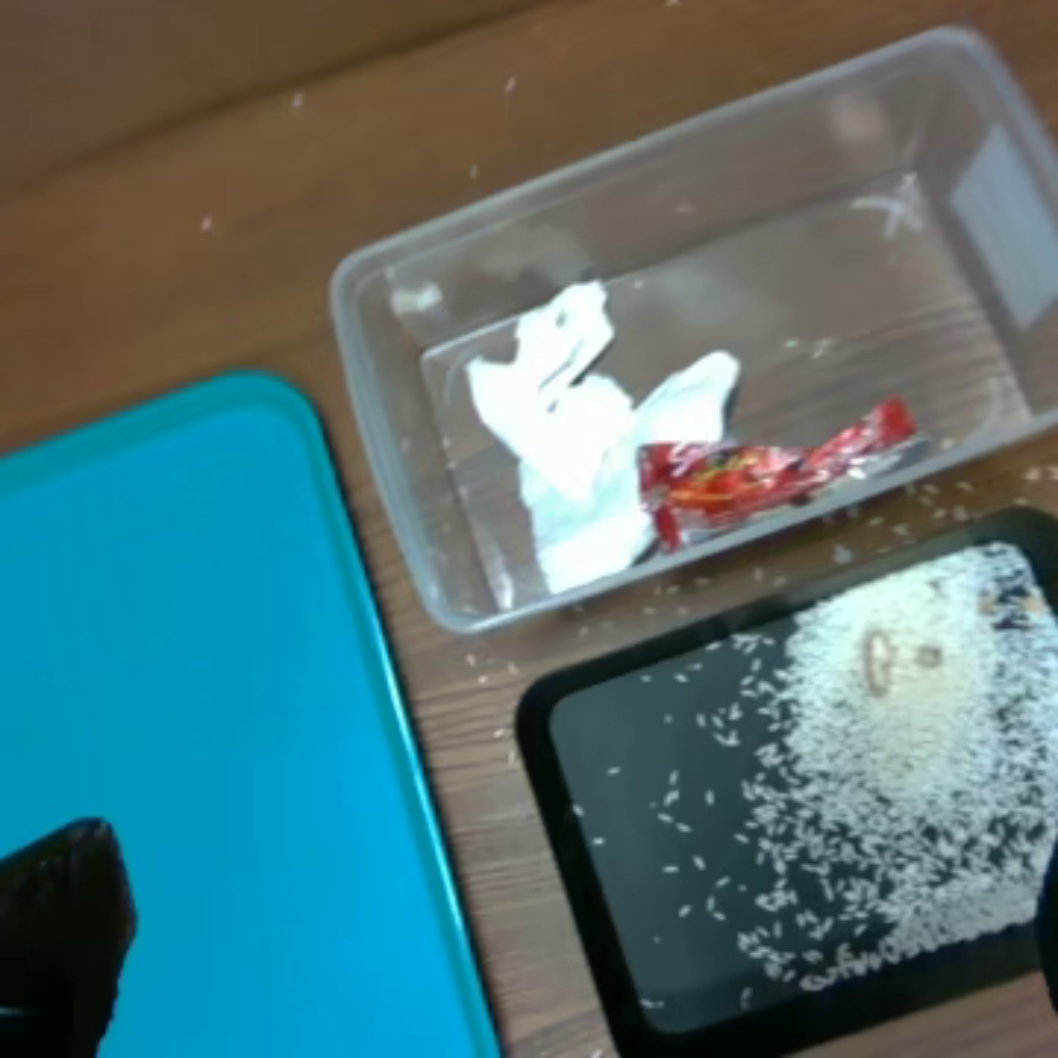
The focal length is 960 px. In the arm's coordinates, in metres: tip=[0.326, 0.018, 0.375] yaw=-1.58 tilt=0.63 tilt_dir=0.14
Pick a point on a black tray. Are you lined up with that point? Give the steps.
Black tray: at (633, 794)
Going straight down, the gripper lands at: (663, 743)
Gap right in the image ~ -0.015 m
Gap up in the image ~ -0.025 m
Image right, in the arm's axes = (cos(yaw), sin(yaw)) = (cos(-1.58), sin(-1.58)) = (-0.009, -1.000)
Image up, in the arm's axes = (-sin(yaw), cos(yaw)) = (1.000, -0.009)
Move = gap right * image right + gap up * image up = -0.015 * (-0.009, -1.000) + (-0.025) * (1.000, -0.009) = (-0.025, 0.015) m
Target = tip + move = (0.326, 0.018) + (-0.025, 0.015) = (0.301, 0.033) m
Length of the move = sqrt((-0.025)**2 + 0.015**2) = 0.029 m
Lined up (within 0.02 m)? 0.029 >= 0.02, so no
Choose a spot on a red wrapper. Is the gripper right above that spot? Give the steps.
Red wrapper: at (780, 465)
Going straight down, the gripper lands at: (663, 743)
Gap right in the image ~ 0.058 m
Gap up in the image ~ 0.135 m
Image right, in the arm's axes = (cos(yaw), sin(yaw)) = (cos(-1.58), sin(-1.58)) = (-0.009, -1.000)
Image up, in the arm's axes = (-sin(yaw), cos(yaw)) = (1.000, -0.009)
Move = gap right * image right + gap up * image up = 0.058 * (-0.009, -1.000) + 0.135 * (1.000, -0.009) = (0.134, -0.059) m
Target = tip + move = (0.326, 0.018) + (0.134, -0.059) = (0.460, -0.041) m
Length of the move = sqrt(0.134**2 + (-0.059)**2) = 0.146 m
Lined up (within 0.02 m)? 0.146 >= 0.02, so no
